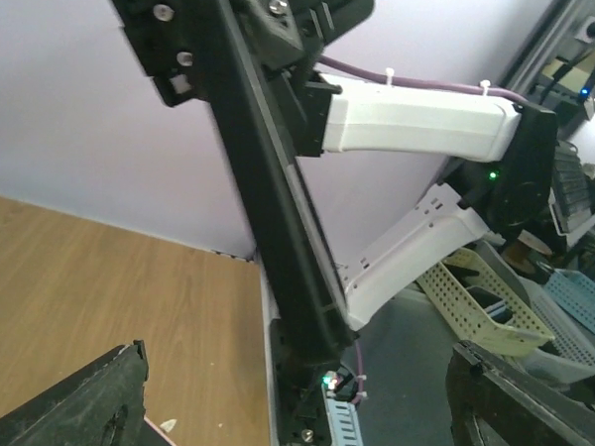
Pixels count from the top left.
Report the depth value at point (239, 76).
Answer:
Approx. 16 centimeters
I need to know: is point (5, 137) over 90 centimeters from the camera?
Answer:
Nope
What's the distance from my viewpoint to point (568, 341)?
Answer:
Approx. 106 centimeters
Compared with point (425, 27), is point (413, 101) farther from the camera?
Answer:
Nope
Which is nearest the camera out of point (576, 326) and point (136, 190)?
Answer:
Point (136, 190)
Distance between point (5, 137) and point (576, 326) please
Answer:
Approx. 149 centimeters
